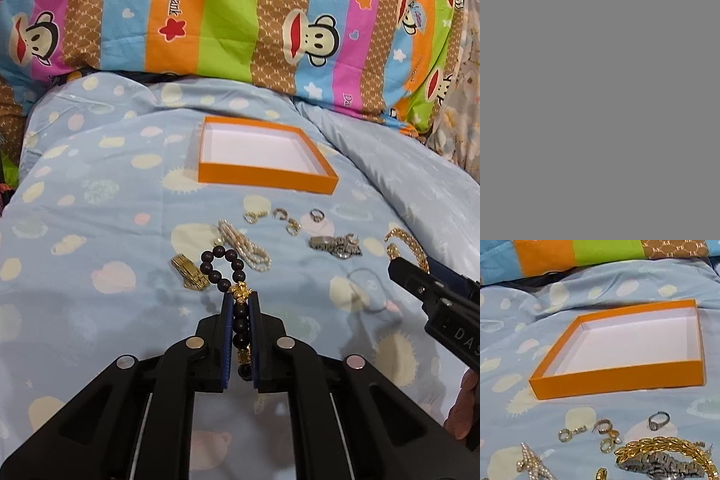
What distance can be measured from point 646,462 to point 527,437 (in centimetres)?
14.2

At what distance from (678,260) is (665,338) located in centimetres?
28.8

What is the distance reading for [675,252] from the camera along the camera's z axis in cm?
59.0

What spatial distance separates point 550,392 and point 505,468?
110mm

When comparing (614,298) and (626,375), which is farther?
(614,298)

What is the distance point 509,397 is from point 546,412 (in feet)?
0.304

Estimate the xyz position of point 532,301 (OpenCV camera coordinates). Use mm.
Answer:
(-160, -140, 635)

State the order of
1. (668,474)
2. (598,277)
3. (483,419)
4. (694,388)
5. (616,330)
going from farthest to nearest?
(598,277) > (616,330) > (483,419) > (694,388) > (668,474)

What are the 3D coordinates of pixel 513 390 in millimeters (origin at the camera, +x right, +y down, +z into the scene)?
(-128, 39, 398)

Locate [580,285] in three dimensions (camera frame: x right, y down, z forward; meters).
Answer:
(-0.049, -0.170, 0.616)

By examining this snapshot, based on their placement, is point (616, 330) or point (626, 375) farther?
point (616, 330)

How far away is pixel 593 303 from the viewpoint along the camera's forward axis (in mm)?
541

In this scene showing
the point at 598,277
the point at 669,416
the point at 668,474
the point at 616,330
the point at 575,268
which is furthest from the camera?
the point at 575,268

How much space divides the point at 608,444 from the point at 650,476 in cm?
5.8

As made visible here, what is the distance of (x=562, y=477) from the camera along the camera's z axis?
22.7 cm

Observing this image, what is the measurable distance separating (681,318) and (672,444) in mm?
350

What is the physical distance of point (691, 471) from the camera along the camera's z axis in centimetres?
19.0

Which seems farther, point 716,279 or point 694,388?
point 716,279

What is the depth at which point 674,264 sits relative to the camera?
1.886 ft

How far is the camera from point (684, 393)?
27.9 cm

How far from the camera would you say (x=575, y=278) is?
643 millimetres

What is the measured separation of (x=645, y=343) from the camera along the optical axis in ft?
1.323

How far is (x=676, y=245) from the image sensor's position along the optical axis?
1.939 ft
